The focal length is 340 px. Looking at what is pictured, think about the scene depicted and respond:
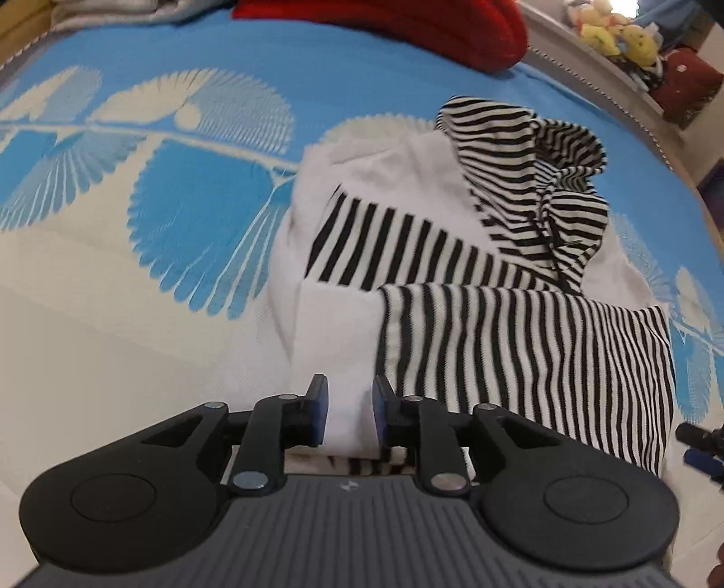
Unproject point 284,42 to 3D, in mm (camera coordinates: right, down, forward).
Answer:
(-107, -405, 403)

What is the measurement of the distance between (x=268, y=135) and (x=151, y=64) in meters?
0.280

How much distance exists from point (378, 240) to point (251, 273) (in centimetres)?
9.9

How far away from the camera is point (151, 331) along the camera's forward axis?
19.8 centimetres

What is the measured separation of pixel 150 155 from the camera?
0.850 ft

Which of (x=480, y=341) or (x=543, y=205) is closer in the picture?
(x=480, y=341)

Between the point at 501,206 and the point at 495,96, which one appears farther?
the point at 495,96

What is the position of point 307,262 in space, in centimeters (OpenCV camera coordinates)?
(-3.2, -2.7, 22.8)

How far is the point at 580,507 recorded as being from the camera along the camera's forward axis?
4.4 centimetres

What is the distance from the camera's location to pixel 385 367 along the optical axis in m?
0.212

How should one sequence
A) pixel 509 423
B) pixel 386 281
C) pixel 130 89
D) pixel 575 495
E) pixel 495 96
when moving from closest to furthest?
pixel 575 495 < pixel 509 423 < pixel 386 281 < pixel 130 89 < pixel 495 96

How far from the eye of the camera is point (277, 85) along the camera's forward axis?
341 millimetres

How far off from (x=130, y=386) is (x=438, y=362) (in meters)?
0.207

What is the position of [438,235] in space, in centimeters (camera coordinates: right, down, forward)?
(7.2, -5.5, 27.4)

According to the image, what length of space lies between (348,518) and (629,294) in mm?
428

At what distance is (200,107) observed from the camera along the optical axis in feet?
0.983

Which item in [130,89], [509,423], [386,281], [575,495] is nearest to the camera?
[575,495]

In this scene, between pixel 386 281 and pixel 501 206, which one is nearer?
pixel 386 281

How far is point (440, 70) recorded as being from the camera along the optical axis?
455 mm

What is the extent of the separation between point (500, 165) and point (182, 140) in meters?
0.338

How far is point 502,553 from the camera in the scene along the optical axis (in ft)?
0.127

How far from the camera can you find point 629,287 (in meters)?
0.312

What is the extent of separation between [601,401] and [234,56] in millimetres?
604
